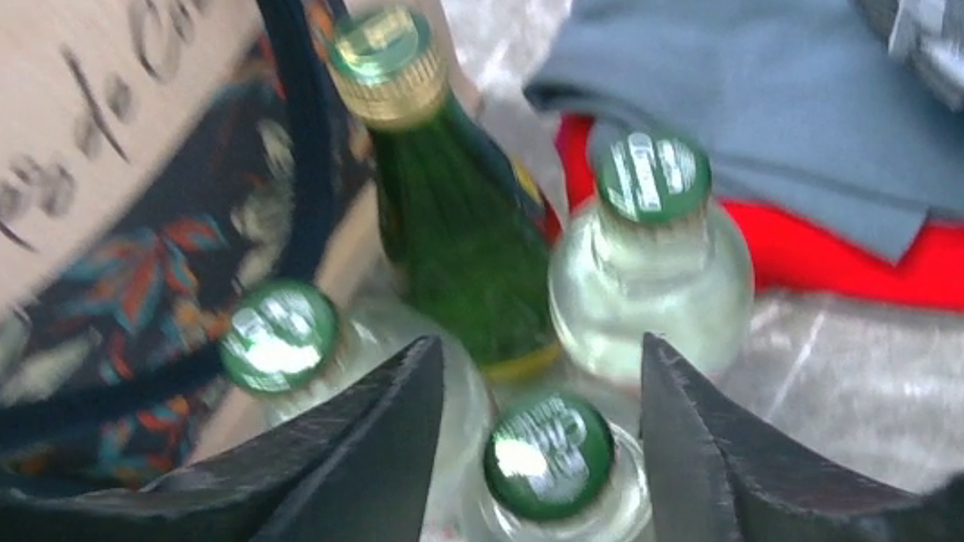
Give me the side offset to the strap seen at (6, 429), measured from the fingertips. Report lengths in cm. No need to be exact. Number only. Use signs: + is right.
-13

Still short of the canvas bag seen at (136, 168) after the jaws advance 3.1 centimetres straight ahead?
yes

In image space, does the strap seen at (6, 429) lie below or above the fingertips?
below

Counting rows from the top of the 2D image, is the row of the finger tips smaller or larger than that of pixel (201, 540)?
smaller

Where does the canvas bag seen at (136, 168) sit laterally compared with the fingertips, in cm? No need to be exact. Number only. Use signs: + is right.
-11

